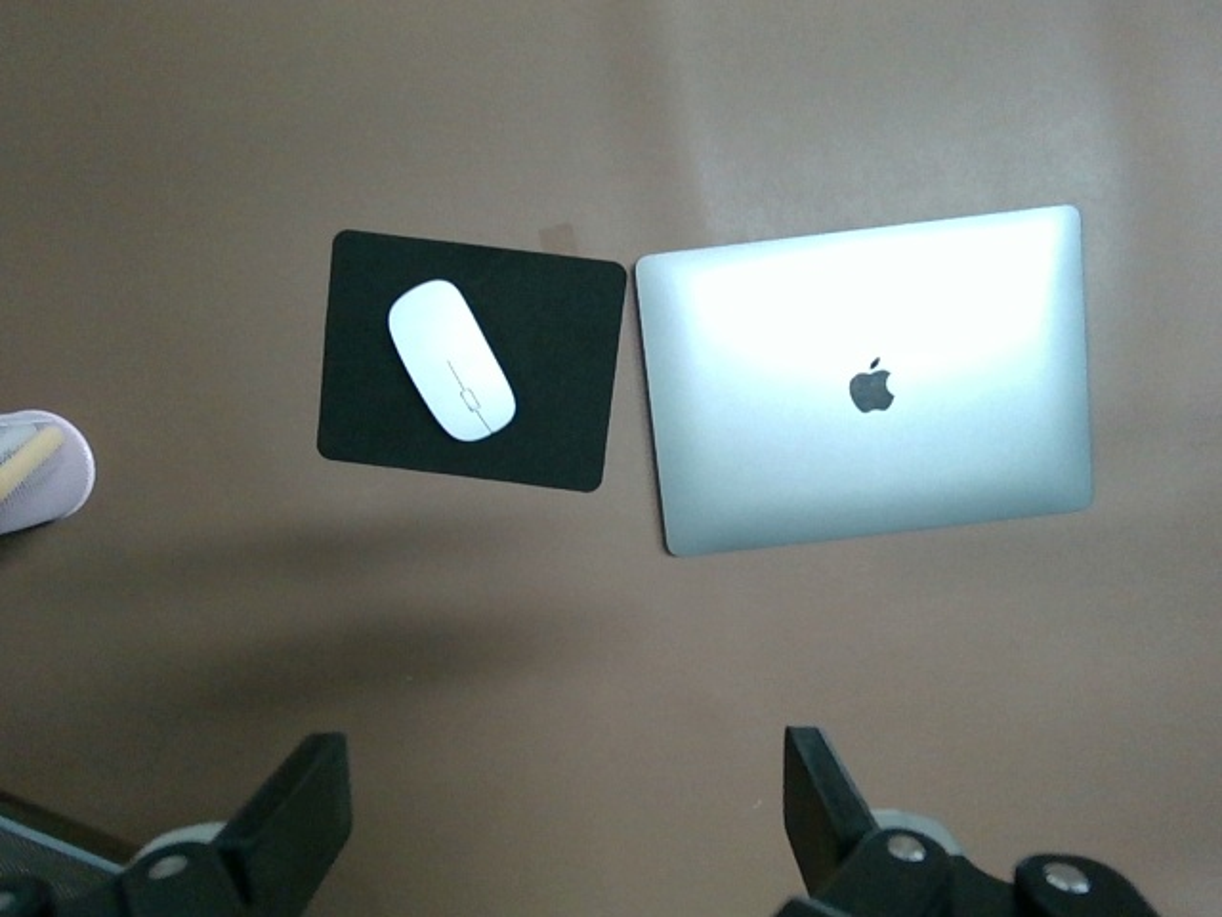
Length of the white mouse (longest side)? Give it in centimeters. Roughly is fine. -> 11
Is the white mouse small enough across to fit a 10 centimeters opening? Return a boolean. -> True
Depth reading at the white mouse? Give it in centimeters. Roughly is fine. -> 50
